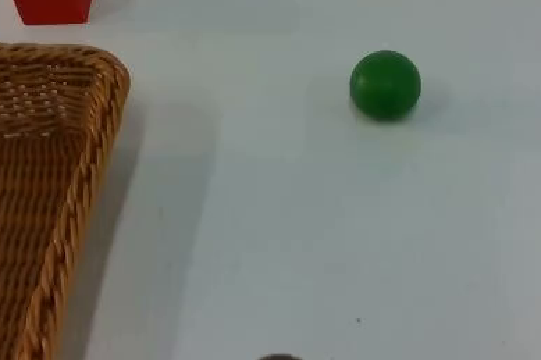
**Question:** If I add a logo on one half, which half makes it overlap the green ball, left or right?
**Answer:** right

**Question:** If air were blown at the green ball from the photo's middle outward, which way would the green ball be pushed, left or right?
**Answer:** right

